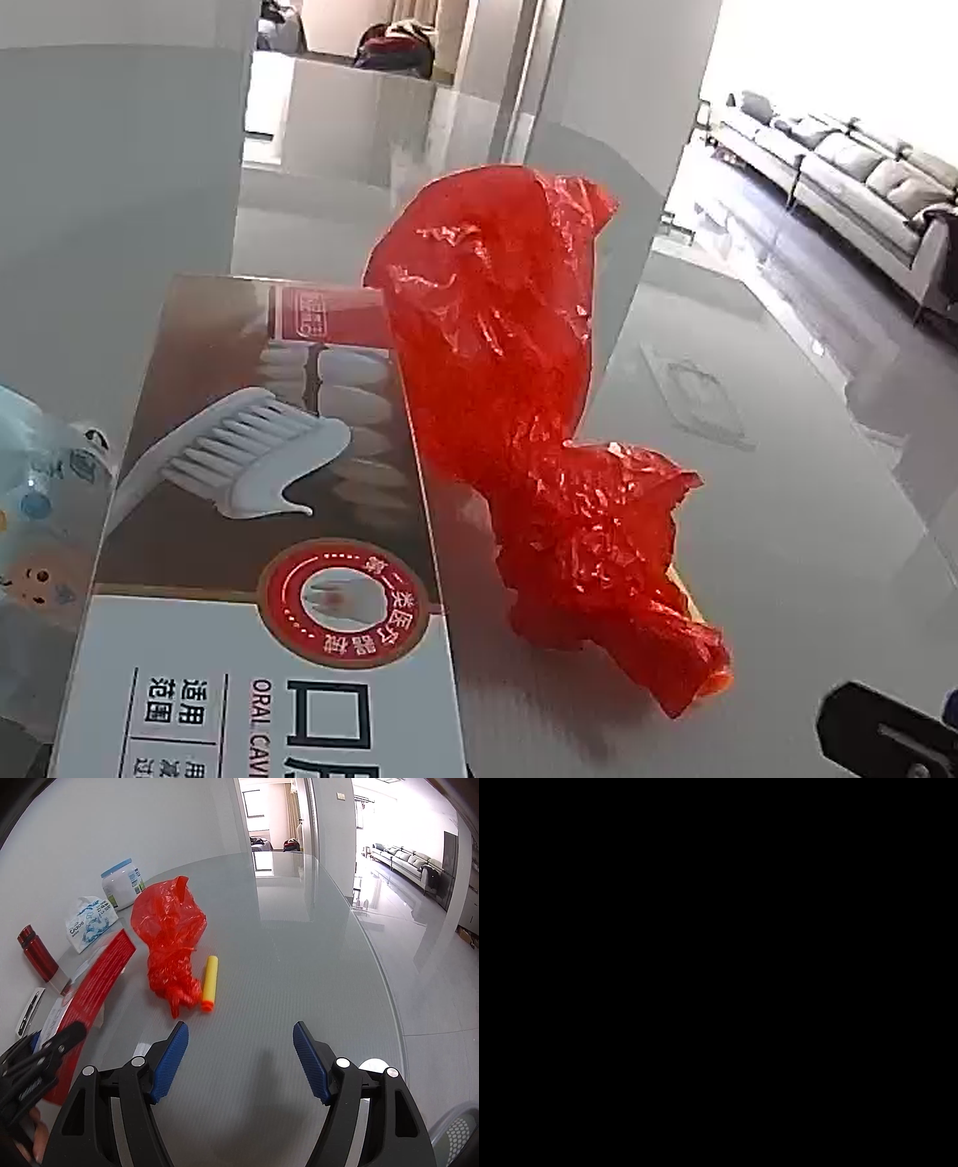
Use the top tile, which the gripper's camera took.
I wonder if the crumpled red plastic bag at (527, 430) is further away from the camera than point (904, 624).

no

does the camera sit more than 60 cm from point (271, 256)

no

